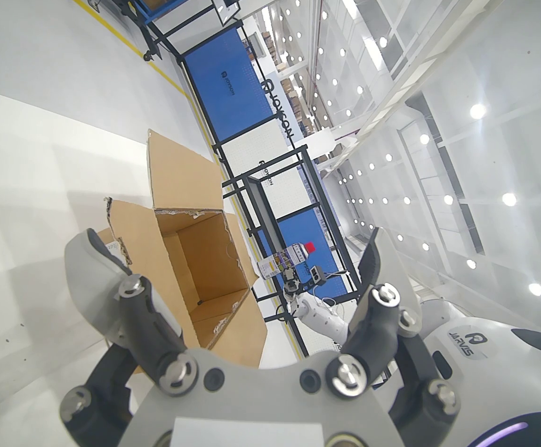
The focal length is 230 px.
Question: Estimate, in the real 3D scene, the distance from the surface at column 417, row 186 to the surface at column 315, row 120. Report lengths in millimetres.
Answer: Somewhere around 2923 millimetres.

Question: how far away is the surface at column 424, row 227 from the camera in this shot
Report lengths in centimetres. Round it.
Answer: The camera is 533 centimetres from the surface at column 424, row 227.

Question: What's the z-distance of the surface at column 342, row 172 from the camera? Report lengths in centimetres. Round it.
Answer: 633 centimetres, roughly.

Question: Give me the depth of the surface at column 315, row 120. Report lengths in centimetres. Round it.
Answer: Close to 581 centimetres.

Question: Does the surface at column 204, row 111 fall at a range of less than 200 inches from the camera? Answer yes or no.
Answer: yes

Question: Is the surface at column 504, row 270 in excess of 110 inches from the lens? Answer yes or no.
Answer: yes

